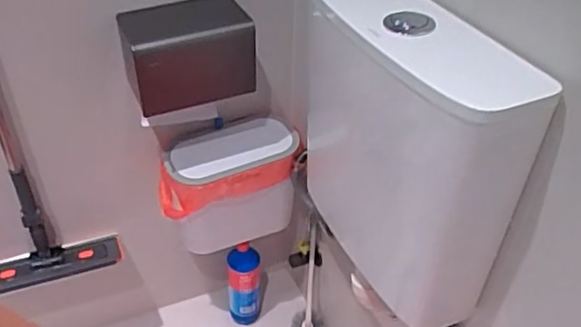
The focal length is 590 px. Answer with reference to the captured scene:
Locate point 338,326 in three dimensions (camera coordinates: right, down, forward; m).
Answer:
(0.108, 0.375, 1.361)

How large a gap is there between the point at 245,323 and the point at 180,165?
526 mm

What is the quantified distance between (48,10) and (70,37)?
8.0 centimetres

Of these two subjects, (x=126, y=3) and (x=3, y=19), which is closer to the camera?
(x=126, y=3)

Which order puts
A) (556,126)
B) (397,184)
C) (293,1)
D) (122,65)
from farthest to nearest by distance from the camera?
(397,184) → (122,65) → (293,1) → (556,126)

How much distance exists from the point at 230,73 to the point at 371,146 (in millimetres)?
343

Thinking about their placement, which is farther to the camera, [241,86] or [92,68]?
[92,68]

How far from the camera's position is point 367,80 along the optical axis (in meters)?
1.049

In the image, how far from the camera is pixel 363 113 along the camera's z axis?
1.111m

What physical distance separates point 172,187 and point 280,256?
1.164 feet

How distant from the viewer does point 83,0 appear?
1.103 meters

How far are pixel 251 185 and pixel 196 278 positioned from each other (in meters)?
0.449

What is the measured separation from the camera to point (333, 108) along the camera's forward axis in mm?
1128

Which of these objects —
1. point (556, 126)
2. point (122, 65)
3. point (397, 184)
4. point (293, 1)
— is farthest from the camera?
point (397, 184)

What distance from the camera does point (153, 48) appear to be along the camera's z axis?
88.6cm

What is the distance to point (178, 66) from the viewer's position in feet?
3.008

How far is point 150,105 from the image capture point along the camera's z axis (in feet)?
3.134

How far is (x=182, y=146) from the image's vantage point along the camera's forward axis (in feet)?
3.754

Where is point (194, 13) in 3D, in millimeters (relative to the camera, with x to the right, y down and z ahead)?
(-161, -251, 983)

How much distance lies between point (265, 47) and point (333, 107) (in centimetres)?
17.2

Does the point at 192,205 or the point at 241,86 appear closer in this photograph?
the point at 241,86

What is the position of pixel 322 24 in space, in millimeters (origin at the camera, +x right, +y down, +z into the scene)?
(49, -222, 962)

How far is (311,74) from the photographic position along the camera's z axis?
1082mm
